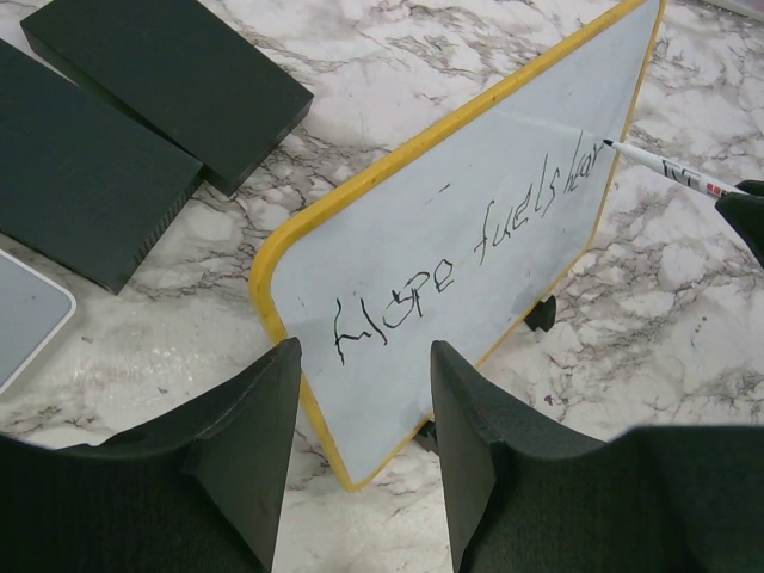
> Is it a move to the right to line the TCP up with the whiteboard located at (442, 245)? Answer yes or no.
Yes
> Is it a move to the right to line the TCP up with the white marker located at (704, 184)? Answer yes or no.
Yes
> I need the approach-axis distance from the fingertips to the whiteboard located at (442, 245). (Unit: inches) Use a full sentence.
For the fingertips to be even with the whiteboard located at (442, 245), the arm must advance 3.0 inches.
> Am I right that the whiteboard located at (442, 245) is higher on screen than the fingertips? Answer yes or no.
Yes.
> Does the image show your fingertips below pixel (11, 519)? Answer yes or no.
No.
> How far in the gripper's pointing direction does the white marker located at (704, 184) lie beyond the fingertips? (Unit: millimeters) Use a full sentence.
Along the tool axis, the white marker located at (704, 184) sits beyond the tool tip by 147 millimeters.
